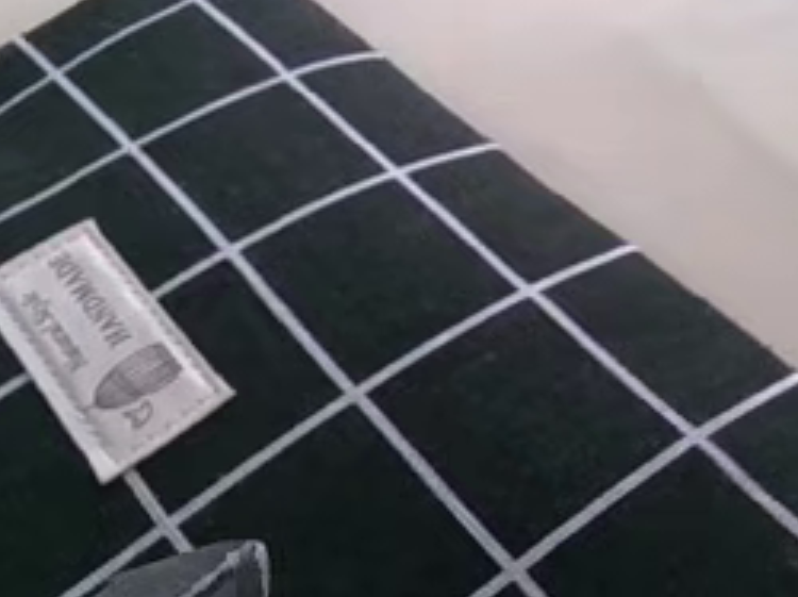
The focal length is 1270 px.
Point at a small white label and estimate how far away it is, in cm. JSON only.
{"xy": [119, 371], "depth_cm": 21.3}
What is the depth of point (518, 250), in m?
0.22
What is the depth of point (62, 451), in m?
0.21
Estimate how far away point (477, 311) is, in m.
0.21
